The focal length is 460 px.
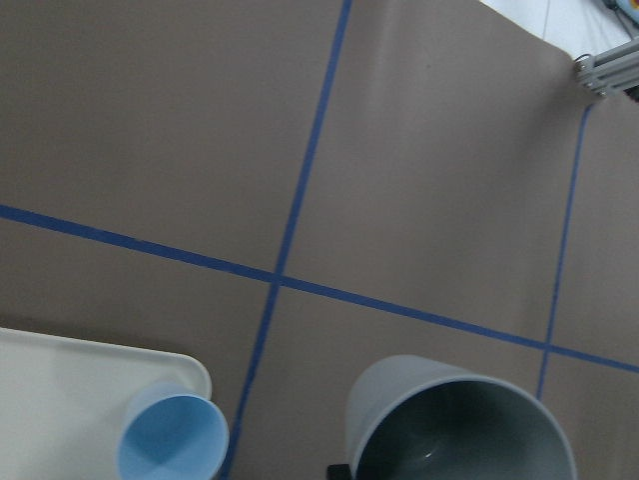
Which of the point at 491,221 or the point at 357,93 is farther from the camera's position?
the point at 491,221

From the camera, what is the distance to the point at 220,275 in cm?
43.2

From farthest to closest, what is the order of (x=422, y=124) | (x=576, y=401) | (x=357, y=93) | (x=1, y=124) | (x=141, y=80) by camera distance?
(x=576, y=401), (x=422, y=124), (x=357, y=93), (x=141, y=80), (x=1, y=124)

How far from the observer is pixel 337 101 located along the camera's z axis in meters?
0.493

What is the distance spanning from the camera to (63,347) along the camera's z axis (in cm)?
37.3

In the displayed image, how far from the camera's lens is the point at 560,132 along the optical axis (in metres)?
0.644

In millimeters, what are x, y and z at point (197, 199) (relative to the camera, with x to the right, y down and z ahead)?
(-113, -40, 425)

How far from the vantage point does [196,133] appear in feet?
1.400

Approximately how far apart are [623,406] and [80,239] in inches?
29.93

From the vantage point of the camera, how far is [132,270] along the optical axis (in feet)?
1.311

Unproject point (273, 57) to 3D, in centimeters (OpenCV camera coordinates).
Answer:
(-4.7, -18.4, 46.2)

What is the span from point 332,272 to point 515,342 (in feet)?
0.915

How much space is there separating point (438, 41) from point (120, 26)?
1.162 feet

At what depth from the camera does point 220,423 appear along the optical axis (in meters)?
0.352

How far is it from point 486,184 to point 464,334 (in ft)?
0.616

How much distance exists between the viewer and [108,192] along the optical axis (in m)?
0.393

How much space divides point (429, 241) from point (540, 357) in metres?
0.237

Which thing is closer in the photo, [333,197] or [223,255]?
[223,255]

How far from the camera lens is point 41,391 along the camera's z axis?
36.6 cm

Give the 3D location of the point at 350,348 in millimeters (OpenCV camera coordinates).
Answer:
(32, 111, 490)

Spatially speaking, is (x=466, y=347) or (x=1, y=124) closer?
(x=1, y=124)

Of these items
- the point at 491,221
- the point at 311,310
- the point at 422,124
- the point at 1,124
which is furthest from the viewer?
the point at 491,221

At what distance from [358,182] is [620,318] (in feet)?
1.587
